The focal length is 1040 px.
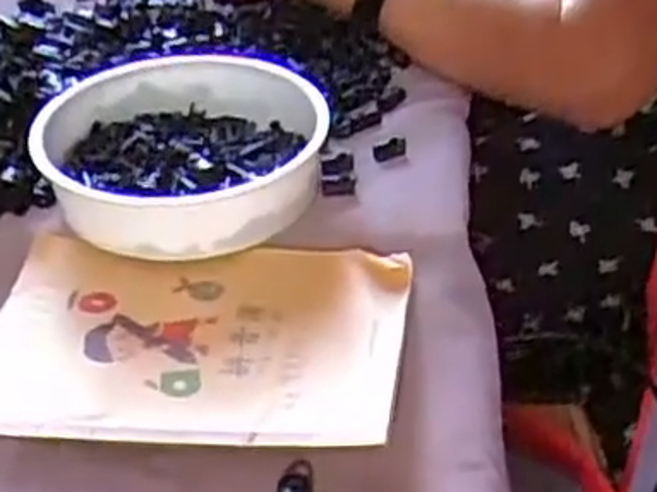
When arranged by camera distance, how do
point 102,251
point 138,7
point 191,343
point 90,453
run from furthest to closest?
point 138,7 > point 102,251 > point 191,343 > point 90,453

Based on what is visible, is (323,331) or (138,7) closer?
(323,331)

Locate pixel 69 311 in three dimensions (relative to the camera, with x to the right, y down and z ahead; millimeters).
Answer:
(-134, 34, 544)

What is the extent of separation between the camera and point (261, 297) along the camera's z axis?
0.544 meters

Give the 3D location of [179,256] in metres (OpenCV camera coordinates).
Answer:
(-0.080, 0.006, 0.565)

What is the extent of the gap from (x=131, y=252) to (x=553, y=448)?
33.7 centimetres

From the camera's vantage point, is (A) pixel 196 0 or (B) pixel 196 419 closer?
(B) pixel 196 419

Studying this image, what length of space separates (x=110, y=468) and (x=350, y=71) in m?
0.355

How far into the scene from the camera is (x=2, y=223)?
599 millimetres

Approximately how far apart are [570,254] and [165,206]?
0.393 metres

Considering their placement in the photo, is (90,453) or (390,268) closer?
(90,453)

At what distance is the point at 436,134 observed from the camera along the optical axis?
67.2cm

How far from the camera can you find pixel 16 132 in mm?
640

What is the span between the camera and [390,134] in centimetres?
67.1

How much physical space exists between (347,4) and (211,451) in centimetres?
44.2

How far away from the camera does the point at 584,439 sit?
29.44 inches

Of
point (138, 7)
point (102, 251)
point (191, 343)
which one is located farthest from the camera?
point (138, 7)

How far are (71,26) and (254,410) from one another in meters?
0.395

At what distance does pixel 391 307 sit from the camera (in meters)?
0.526

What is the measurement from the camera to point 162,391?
1.613 ft

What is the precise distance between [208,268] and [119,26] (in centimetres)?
28.9

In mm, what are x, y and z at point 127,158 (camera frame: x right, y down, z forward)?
(-118, -51, 625)

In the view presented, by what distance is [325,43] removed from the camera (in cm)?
74.1
